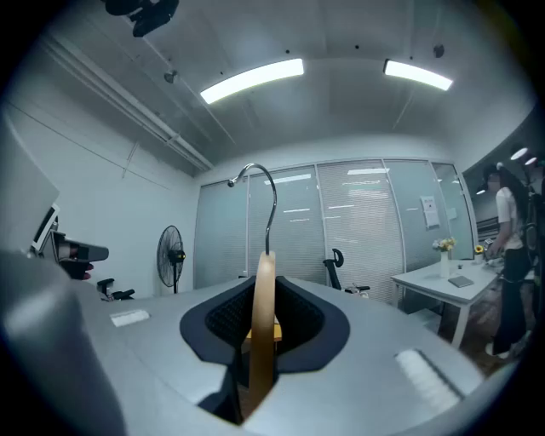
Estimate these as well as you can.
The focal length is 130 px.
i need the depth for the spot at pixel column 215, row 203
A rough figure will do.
7 feet or so.
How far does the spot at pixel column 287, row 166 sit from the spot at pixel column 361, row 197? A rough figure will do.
Roughly 4 feet.
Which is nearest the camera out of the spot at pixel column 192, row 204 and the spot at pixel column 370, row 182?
The spot at pixel column 370, row 182 is closest.
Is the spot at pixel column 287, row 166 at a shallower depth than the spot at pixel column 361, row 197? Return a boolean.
false
